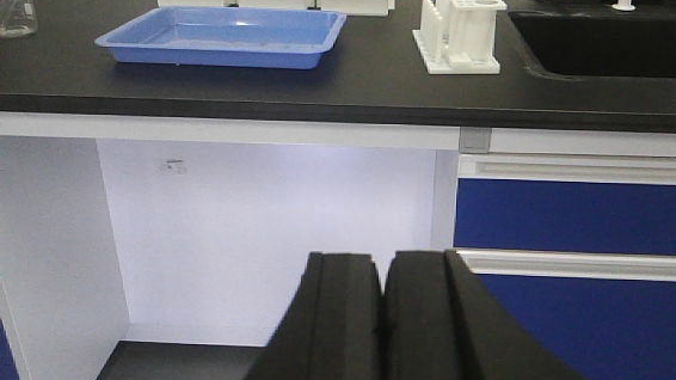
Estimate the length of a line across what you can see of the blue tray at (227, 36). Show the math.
Real span ≈ 33.1 cm
Endpoints: (108, 32), (333, 40)
Span in the image = √((333 − 108)² + (40 − 32)²) = 225 px
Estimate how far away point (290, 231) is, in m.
1.237
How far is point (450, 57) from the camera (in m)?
0.835
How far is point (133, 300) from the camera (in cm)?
132.6
